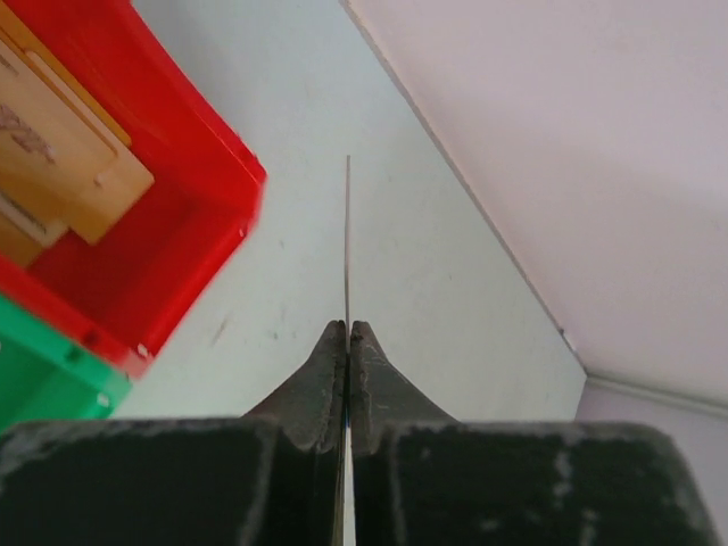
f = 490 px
In this image, the depth of the surface at x=462, y=259 is roughly 566 millimetres.
In this image, the depth of the surface at x=515, y=112 is roughly 423 millimetres.
In this image, the depth of the surface at x=653, y=247 is roughly 517 millimetres.
In this image, the depth of the surface at x=220, y=238 is roughly 282 millimetres.
In this image, the depth of the surface at x=73, y=146 is roughly 254 millimetres.
In this image, the depth of the surface at x=19, y=168 is roughly 238 millimetres.
The surface at x=171, y=250 lies at roughly 282 millimetres from the camera.
Straight-line distance, the surface at x=462, y=259 to the surface at x=73, y=146: 414 millimetres.
